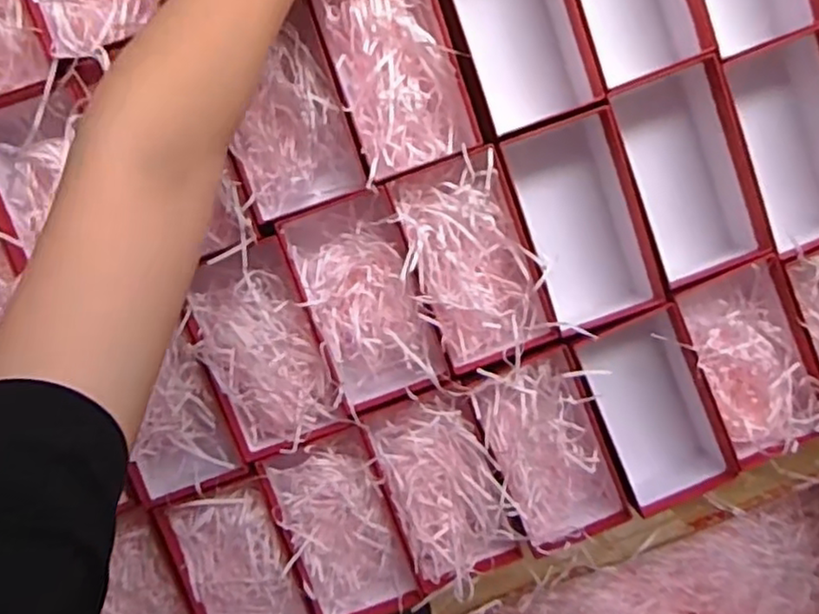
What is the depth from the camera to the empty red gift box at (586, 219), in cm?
53.1
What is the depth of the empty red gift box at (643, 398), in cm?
56.1
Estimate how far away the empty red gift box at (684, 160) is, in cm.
54.5
